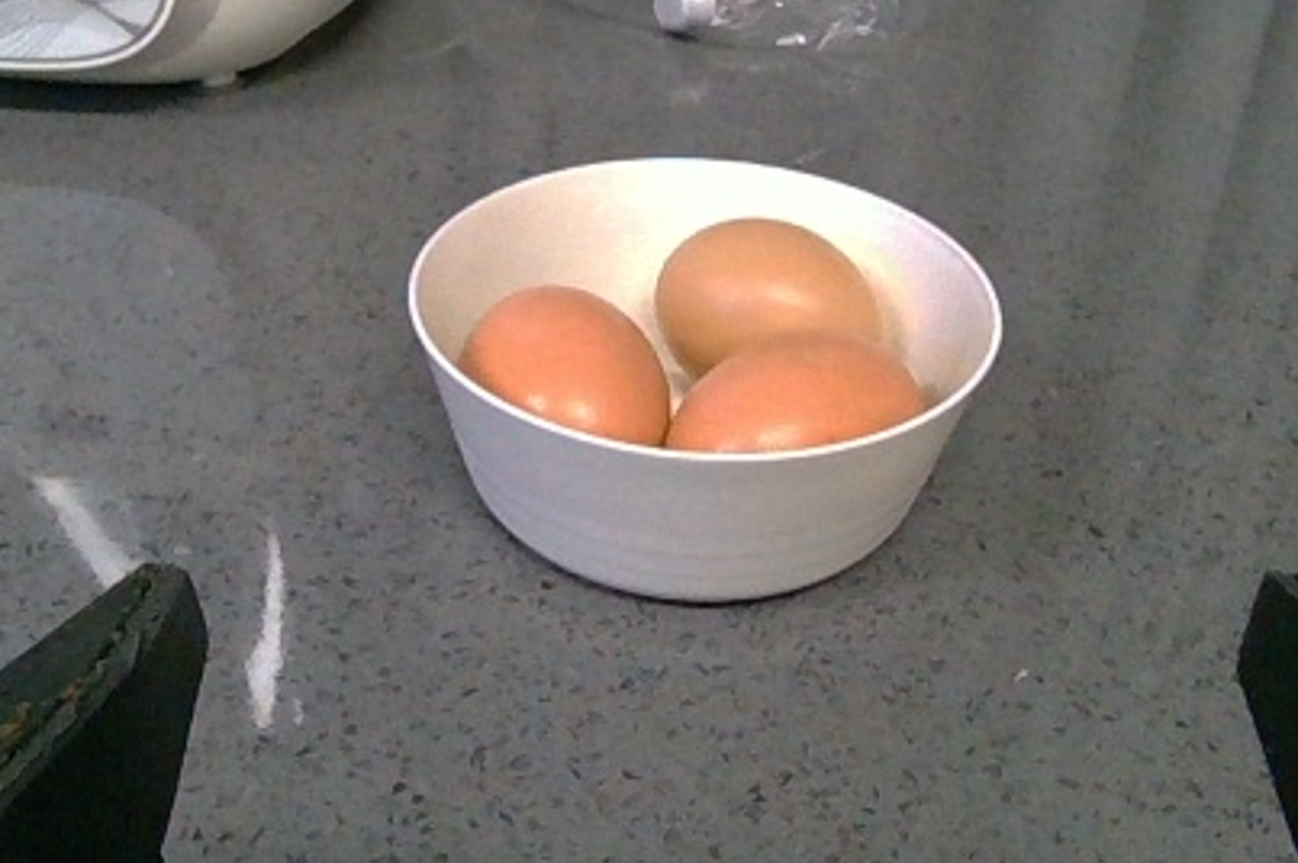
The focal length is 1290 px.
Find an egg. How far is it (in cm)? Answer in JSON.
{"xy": [562, 352], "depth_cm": 24.9}
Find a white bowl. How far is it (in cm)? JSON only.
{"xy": [645, 520], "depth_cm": 22.7}
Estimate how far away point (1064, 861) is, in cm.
20.0
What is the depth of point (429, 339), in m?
0.241
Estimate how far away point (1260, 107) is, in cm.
48.3
